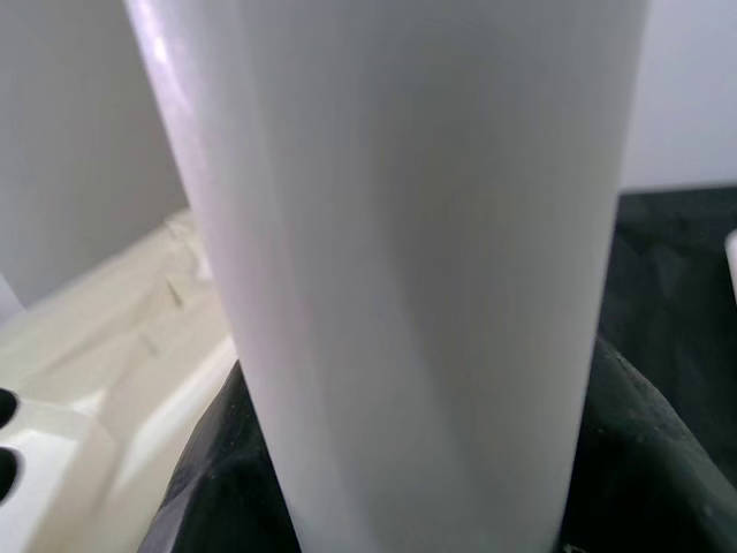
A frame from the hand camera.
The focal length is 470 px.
Looking at the surface at (x=668, y=320) and the surface at (x=599, y=89), the one further back is the surface at (x=668, y=320).
The surface at (x=668, y=320) and the surface at (x=337, y=319) are 38.4 cm apart.
Measured point to point, the surface at (x=137, y=467) and the surface at (x=112, y=366) are 11.8 cm apart.
The distance from the camera to the surface at (x=339, y=281) is 5.0 cm.
In the real scene, the surface at (x=599, y=89) and the surface at (x=339, y=281) are separated by 3.3 cm, point to point.
The camera is separated from the surface at (x=337, y=319) by 5.2 cm.
The scene depth at the surface at (x=112, y=366) is 34.7 cm.
Looking at the surface at (x=137, y=467) and the surface at (x=514, y=113), what sits nearer the lens is the surface at (x=514, y=113).
